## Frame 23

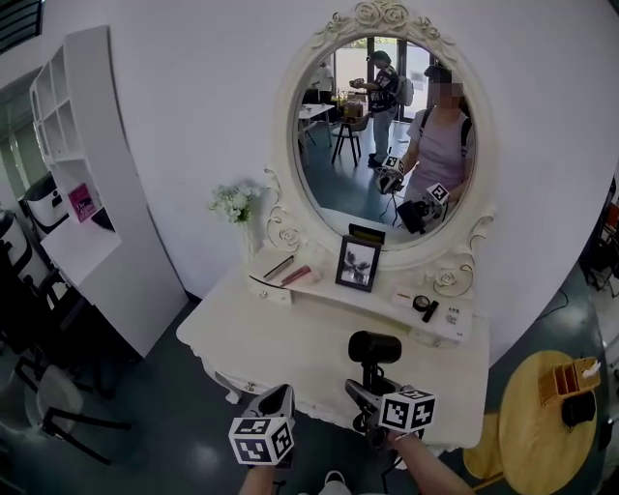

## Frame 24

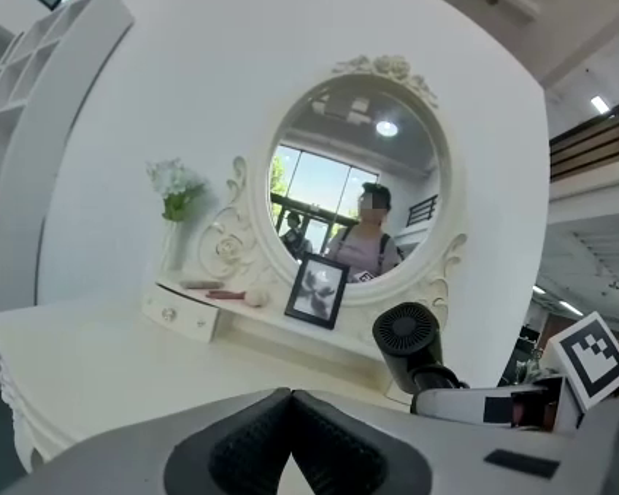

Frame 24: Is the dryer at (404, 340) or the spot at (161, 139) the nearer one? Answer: Closer: the dryer at (404, 340)
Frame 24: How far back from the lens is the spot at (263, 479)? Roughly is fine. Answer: I'd estimate 6 centimetres.
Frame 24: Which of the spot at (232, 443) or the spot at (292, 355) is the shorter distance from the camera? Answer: The nearer one is the spot at (232, 443).
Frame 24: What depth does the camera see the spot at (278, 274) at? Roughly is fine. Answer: 51 centimetres from the camera.
